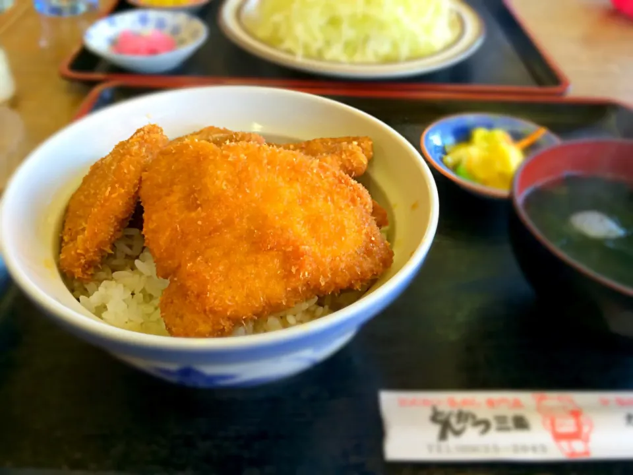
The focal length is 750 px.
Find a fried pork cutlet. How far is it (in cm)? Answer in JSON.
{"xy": [254, 233], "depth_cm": 29.7}
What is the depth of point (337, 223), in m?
0.308
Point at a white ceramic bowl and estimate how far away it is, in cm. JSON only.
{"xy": [142, 23], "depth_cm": 56.4}
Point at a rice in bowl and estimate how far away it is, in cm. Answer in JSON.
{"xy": [143, 293], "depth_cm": 32.4}
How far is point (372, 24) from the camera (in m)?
0.525
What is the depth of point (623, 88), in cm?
55.5
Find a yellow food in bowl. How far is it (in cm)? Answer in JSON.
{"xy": [490, 156], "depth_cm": 41.9}
